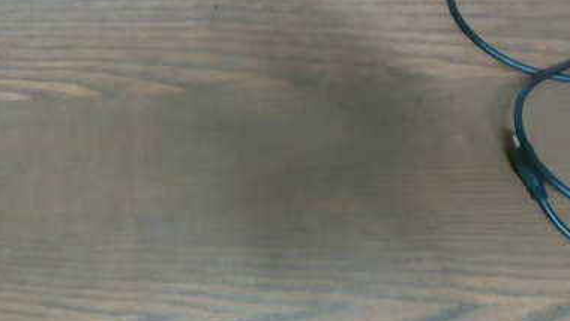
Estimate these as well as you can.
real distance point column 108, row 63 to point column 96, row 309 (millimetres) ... 206
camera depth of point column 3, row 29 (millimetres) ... 431
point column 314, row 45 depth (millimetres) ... 419
